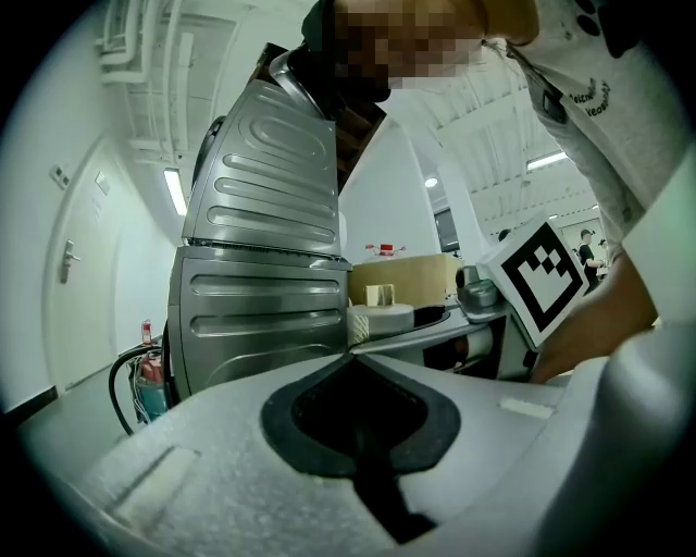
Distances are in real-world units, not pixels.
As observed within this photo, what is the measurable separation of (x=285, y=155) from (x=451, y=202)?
190.2 centimetres

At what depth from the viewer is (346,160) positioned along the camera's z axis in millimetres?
1560

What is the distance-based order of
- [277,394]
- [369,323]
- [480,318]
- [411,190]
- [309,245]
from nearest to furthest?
[277,394] < [480,318] < [369,323] < [309,245] < [411,190]

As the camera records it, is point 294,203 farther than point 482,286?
Yes

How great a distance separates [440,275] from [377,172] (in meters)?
1.362

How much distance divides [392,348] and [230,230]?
0.427 meters

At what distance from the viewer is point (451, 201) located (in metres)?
1.657

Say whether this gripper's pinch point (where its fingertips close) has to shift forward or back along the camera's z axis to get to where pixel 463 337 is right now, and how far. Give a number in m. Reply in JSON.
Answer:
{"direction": "back", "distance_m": 0.018}

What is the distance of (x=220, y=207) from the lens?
1.059 ft

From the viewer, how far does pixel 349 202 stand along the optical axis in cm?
172.7

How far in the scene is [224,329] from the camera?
304mm

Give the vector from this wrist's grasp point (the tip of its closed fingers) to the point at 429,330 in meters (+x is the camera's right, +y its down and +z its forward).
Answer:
(0.047, -0.015, -0.003)

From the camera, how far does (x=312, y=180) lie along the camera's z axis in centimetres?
51.9

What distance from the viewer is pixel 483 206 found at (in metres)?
3.006

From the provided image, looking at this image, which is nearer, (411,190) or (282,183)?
(282,183)

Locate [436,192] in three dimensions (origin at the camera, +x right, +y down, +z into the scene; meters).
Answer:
(2.532, -2.470, 4.213)

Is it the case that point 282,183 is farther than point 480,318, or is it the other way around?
point 282,183

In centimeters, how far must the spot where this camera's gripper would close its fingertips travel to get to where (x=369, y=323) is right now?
3.0

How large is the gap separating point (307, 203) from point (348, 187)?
149.0 centimetres

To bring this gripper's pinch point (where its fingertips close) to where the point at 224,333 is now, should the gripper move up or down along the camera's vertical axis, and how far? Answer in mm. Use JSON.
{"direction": "down", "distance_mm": 76}

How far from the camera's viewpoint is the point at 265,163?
1.346 feet

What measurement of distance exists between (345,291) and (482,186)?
354.2 centimetres

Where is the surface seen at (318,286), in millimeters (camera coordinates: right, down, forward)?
(-98, 33, 483)

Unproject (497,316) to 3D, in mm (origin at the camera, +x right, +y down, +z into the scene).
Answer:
(97, 27, 85)

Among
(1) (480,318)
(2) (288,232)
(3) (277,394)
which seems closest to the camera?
(3) (277,394)

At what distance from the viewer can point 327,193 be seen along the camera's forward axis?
1.822ft

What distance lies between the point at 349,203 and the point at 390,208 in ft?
1.899
